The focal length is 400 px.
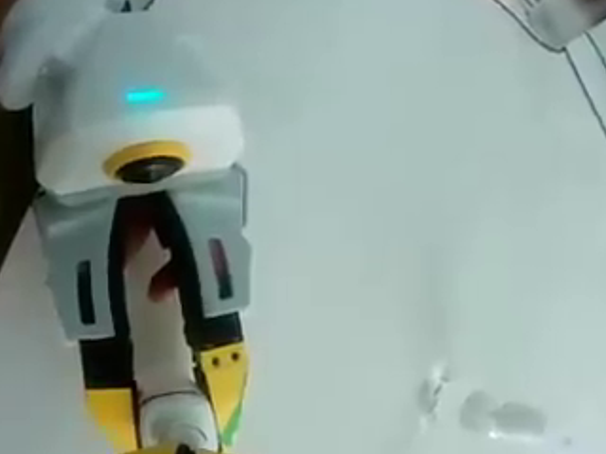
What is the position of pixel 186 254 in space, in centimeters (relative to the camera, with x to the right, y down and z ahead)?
(-4.8, 1.1, 16.2)

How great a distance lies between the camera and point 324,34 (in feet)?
1.010

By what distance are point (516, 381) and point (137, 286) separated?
1.144 feet

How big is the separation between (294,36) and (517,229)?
10.77 inches

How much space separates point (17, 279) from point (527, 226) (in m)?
0.440

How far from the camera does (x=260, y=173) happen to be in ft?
0.845

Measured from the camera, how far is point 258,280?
24.3 cm

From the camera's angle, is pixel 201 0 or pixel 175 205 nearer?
pixel 175 205

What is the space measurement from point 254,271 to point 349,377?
0.098 meters

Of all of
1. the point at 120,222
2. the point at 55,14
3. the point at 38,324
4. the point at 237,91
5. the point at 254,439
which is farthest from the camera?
the point at 237,91

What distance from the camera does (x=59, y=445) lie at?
0.567 ft

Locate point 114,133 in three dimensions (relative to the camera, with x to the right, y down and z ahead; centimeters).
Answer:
(-4.9, -2.6, 9.7)

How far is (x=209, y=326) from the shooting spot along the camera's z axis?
161 mm

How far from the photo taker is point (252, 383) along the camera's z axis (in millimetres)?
230

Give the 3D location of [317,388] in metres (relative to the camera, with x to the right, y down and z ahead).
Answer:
(0.013, 0.103, 0.246)

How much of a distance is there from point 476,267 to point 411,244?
7.7cm

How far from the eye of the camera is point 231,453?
216mm

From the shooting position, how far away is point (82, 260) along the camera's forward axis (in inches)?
5.67

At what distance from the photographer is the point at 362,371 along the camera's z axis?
262 millimetres

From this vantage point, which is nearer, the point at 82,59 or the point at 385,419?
the point at 82,59

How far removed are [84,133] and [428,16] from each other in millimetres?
404

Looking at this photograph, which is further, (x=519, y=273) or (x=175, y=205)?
(x=519, y=273)

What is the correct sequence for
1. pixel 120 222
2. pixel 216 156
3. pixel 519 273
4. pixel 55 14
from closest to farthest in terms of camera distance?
pixel 55 14
pixel 216 156
pixel 120 222
pixel 519 273
